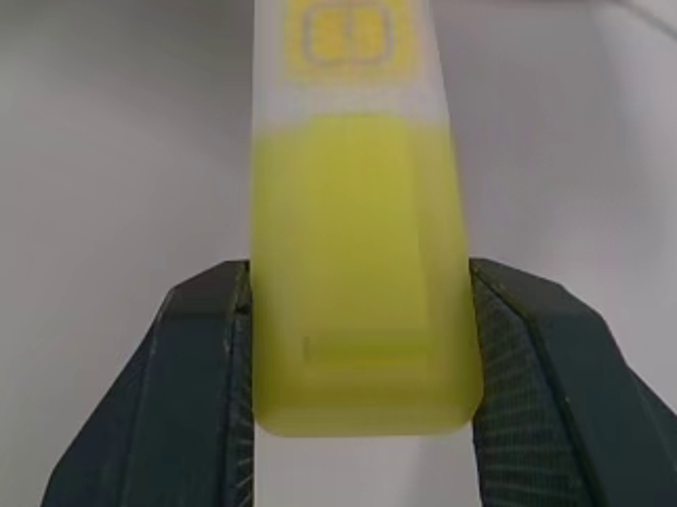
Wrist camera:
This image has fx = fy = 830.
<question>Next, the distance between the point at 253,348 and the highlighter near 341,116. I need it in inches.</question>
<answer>around 1.2 in</answer>
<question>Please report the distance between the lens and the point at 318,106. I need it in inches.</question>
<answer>around 4.0 in</answer>
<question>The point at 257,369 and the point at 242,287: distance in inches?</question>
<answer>around 0.3 in</answer>
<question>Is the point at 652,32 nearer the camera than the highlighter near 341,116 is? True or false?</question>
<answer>false</answer>
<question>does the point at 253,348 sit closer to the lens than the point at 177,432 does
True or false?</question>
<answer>false</answer>
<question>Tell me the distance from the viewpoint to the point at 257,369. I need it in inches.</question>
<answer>around 3.5 in</answer>
